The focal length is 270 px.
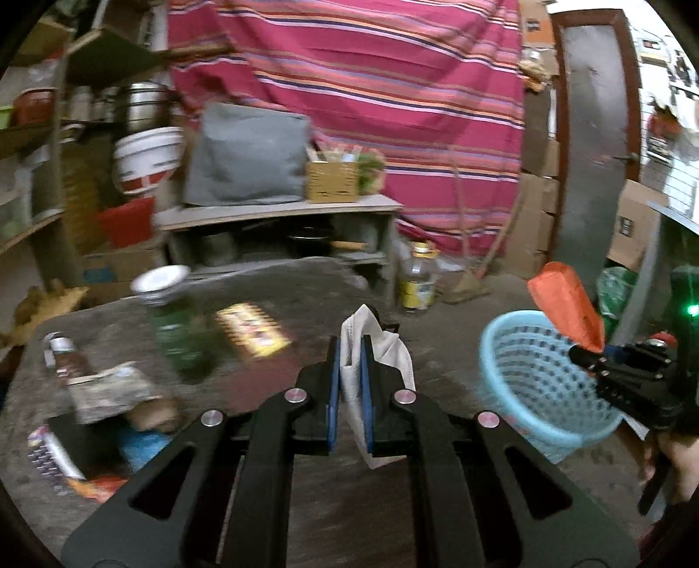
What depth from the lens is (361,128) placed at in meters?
1.053

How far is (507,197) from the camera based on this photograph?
4.550 ft

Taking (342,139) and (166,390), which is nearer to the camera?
(166,390)

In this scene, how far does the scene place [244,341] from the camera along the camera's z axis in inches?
11.89

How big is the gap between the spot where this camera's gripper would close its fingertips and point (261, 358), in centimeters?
19.0

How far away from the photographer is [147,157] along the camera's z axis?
0.697 meters

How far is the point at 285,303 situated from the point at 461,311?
1077 mm

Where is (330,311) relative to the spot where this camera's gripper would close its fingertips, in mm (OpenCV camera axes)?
(-27, 13, 258)

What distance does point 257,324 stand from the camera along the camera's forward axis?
33.2 cm

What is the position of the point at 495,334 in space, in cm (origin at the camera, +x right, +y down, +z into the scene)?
(20.5, 7.9, 33.6)

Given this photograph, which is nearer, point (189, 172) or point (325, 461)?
point (325, 461)

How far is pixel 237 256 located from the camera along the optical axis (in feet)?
2.986

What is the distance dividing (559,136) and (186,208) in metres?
1.963

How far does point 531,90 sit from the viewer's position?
1097 millimetres

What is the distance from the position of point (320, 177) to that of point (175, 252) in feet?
1.714

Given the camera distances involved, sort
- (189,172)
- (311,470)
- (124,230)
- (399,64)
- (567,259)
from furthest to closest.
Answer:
(567,259) > (399,64) > (189,172) > (124,230) > (311,470)

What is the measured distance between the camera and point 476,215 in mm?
1389

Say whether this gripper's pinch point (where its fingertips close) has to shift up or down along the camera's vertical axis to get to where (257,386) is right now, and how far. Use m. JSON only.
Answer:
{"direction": "down", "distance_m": 0.076}

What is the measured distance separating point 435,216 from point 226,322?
4.067 feet

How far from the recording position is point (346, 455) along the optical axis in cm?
19.4

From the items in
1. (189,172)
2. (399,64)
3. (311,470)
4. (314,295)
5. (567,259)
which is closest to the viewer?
(311,470)

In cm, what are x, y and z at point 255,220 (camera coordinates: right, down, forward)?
(-33.7, -20.6, 91.4)

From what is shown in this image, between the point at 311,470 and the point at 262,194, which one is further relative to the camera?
the point at 262,194

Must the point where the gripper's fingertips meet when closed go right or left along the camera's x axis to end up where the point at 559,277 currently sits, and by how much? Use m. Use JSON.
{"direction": "right", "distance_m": 0.207}

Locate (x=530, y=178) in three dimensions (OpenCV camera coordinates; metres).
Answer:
(1.138, -0.631, 1.340)

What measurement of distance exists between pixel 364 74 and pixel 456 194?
0.772 meters

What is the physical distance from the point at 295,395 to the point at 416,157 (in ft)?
4.389
